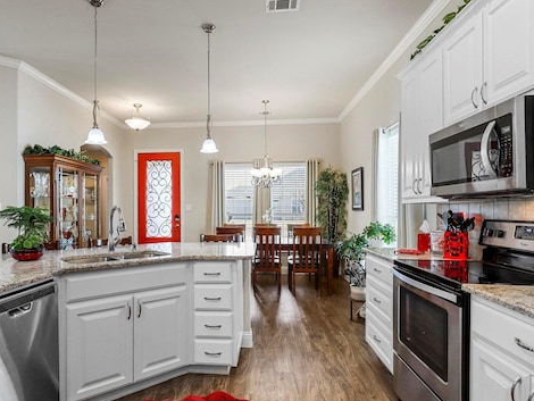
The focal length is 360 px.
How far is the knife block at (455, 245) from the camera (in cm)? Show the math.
Opposite edges: (455, 231), (455, 260)
Physical size ≈ 18.9 cm
Size in the image = 260 − 231 = 29 px
Depth = focal length × physical size / size in the image = 360 × 18.9 / 29 = 234.6 cm
